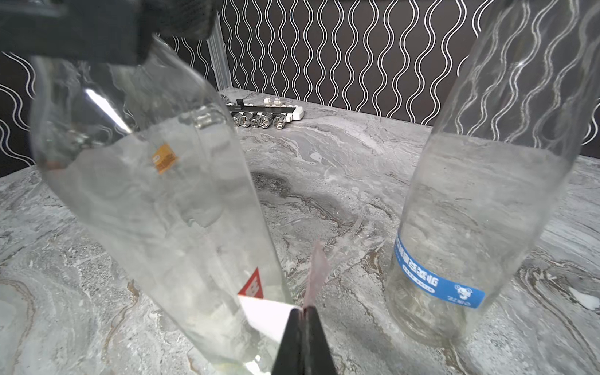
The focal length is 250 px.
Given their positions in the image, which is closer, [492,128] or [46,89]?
[46,89]

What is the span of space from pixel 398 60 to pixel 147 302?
0.603 metres

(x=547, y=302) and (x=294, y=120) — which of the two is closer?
(x=547, y=302)

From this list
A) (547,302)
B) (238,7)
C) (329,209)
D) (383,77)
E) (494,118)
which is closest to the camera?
(494,118)

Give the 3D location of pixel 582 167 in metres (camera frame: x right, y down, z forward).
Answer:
(0.462, -0.031, 0.389)

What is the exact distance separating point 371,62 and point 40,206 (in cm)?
66.9

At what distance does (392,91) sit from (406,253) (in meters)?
0.497

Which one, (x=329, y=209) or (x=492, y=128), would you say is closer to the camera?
(x=492, y=128)

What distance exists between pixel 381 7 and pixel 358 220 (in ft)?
1.473

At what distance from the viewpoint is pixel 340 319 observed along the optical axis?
23.0 cm

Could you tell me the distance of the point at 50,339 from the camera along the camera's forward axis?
0.231 metres

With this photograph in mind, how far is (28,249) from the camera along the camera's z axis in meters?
0.316

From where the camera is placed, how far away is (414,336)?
21.1 cm

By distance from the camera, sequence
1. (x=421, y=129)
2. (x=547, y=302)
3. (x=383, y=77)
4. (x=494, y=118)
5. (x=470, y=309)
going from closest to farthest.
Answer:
(x=494, y=118)
(x=470, y=309)
(x=547, y=302)
(x=421, y=129)
(x=383, y=77)

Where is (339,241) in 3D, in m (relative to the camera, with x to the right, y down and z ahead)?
(0.048, 0.061, 0.300)

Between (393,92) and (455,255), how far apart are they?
51.4cm

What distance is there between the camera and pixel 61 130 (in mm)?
79

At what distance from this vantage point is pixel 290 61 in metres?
0.691

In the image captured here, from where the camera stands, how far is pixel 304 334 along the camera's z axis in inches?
3.12

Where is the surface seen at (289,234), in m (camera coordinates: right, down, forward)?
(-0.014, 0.055, 0.313)

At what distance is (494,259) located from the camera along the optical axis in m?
0.137

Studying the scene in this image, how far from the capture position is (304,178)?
1.318ft
